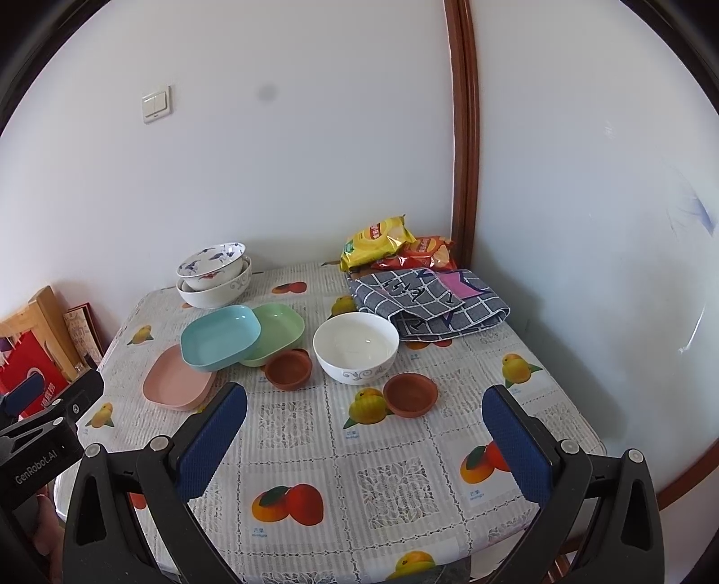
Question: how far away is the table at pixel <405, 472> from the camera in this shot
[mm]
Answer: Somewhere near 278 mm.

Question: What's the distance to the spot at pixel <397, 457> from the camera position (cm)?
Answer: Close to 29.6 cm.

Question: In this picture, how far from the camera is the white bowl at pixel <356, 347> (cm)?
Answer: Maybe 43.5 cm.

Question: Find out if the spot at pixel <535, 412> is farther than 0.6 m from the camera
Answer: nope

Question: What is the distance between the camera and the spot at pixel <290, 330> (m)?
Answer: Somewhere near 0.502 m.

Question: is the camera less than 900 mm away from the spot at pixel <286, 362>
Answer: yep

